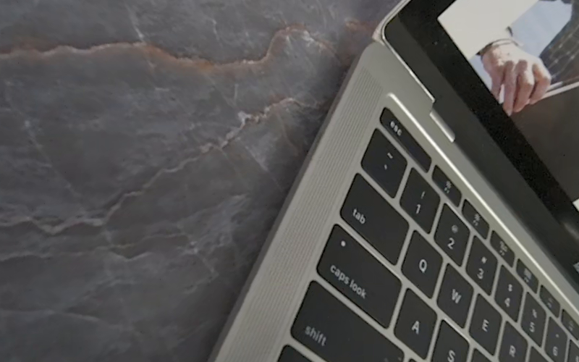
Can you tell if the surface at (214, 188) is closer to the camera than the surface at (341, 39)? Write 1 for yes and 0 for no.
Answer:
1
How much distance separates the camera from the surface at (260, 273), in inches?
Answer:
5.0
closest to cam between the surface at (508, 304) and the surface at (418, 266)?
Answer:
surface at (418, 266)
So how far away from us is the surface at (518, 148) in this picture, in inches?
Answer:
7.5
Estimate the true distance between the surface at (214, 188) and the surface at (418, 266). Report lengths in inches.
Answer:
2.9
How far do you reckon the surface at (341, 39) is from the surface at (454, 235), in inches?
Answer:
3.0
